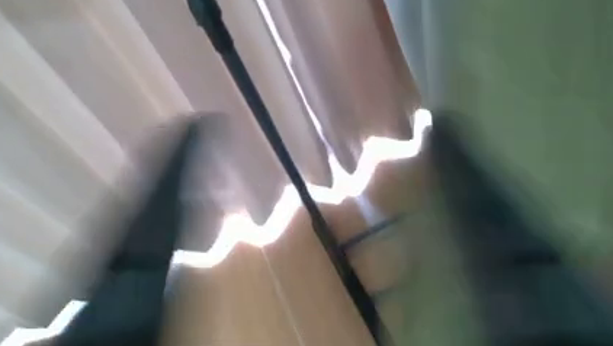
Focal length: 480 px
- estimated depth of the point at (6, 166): 90.8cm.
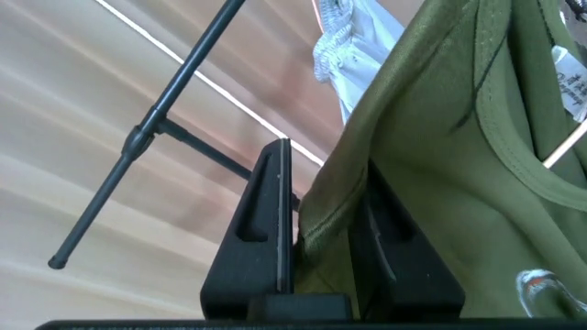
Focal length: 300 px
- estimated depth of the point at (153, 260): 85.9cm.
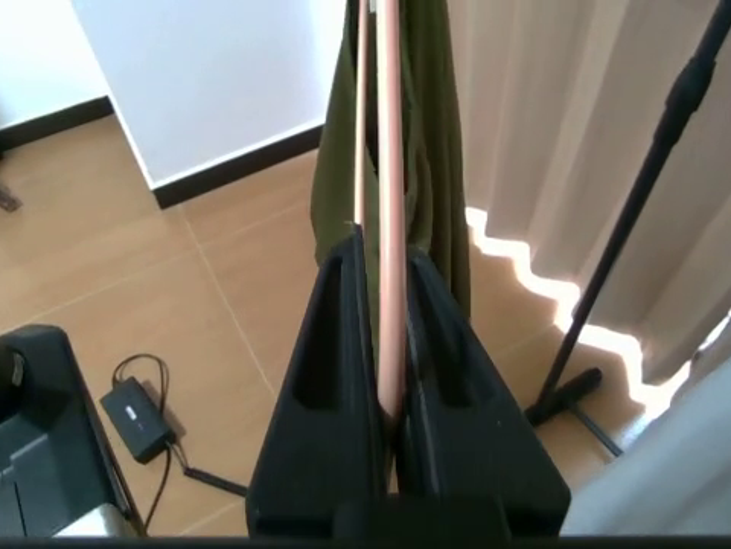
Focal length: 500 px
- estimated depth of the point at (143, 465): 109.7cm.
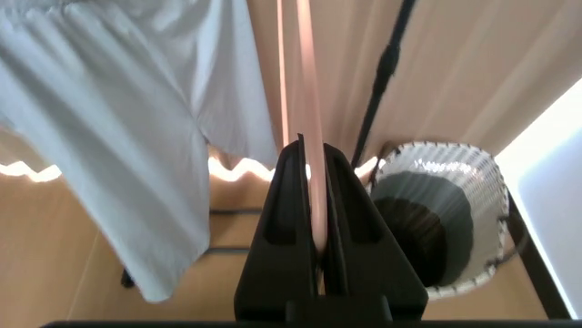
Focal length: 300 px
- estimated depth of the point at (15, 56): 34.3cm.
